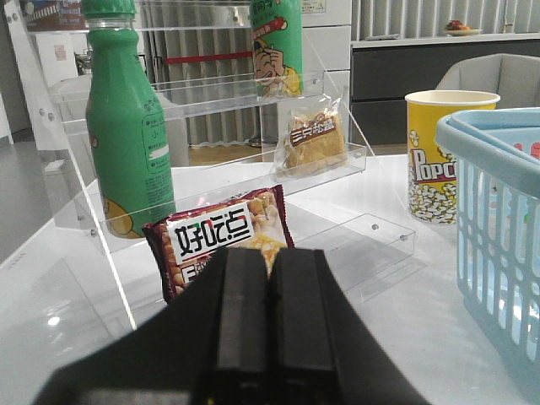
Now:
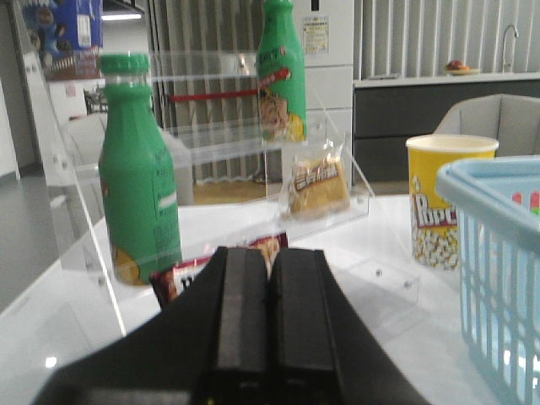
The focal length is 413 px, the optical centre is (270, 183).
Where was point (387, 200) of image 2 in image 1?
[385, 157]
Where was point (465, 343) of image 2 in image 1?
[460, 291]
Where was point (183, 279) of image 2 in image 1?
[177, 228]
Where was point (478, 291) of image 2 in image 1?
[476, 240]
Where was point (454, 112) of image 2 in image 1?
[454, 71]
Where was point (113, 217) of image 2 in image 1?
[103, 168]
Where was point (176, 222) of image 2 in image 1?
[169, 174]
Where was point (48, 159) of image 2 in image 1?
[35, 114]
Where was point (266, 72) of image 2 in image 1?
[260, 23]
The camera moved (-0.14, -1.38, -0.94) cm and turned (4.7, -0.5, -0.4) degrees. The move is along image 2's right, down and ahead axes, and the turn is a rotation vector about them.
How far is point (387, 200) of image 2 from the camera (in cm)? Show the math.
Same point in image 1: (385, 157)
Lens distortion: small
With the camera's turn undone = (385, 157) rotated by (-4.7, 0.5, 0.4) degrees = (389, 192)
Disparity in y = 192 − 200 = -8 px, too small to triangulate
Estimated depth ≈ 92.5 cm
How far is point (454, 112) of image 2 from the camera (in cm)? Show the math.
Same point in image 1: (454, 71)
Lens distortion: small
With the camera's turn undone = (454, 71) rotated by (-4.7, 0.5, 0.4) degrees = (456, 108)
Disparity in y = 108 − 112 = -4 px, too small to triangulate
Estimated depth ≈ 190.4 cm
